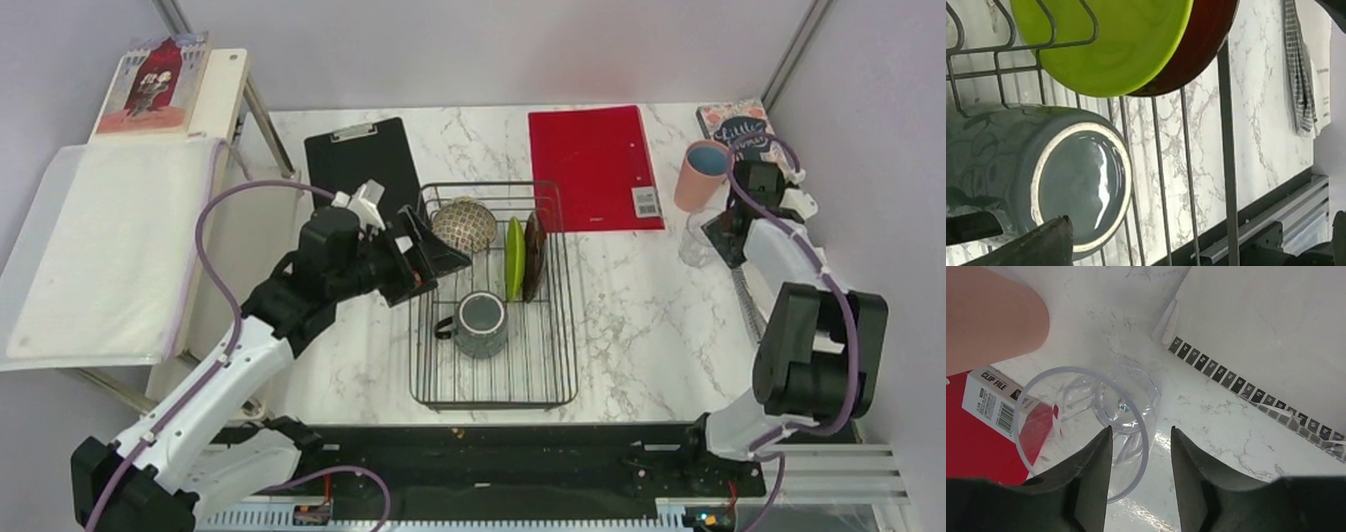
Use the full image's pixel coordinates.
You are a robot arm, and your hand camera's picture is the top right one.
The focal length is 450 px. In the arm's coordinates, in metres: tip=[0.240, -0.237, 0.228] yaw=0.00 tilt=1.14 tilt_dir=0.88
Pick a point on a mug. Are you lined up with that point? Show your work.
Mug: pixel (1027, 179)
Where the gripper would land if lowered vertically: (1008, 194)
Gap right in the image ≈ 0.006 m
Gap up in the image ≈ 0.007 m
Image right, in the arm's axes = (cos(yaw), sin(yaw)) = (cos(0.00), sin(0.00)) = (1.000, 0.000)
Image up, in the arm's axes = (-sin(yaw), cos(yaw)) = (0.000, 1.000)
Move = gap right × image right + gap up × image up = 0.006 × (1.000, 0.000) + 0.007 × (0.000, 1.000) = (0.006, 0.007) m
Target = tip + move = (0.240, -0.237) + (0.006, 0.007) = (0.246, -0.230) m
Length of the move = √(0.006² + 0.007²) = 0.009 m
Lined up (within 0.02 m)? 0.009 < 0.02, so yes
